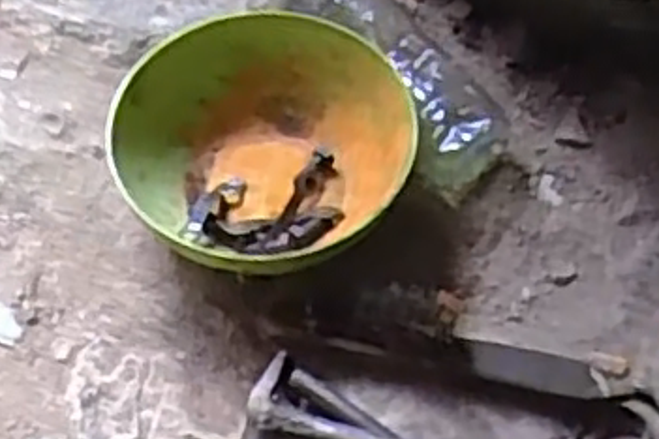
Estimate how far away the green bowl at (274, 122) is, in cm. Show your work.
Opposite edges: (104, 142), (418, 142)
Physical size ≈ 21.1 cm
Size in the image = 418 − 104 = 314 px
Focal length ≈ 1110 px
Distance from the camera = focal length × physical size / size in the image = 1110 × 21.1 / 314 = 74.6 cm
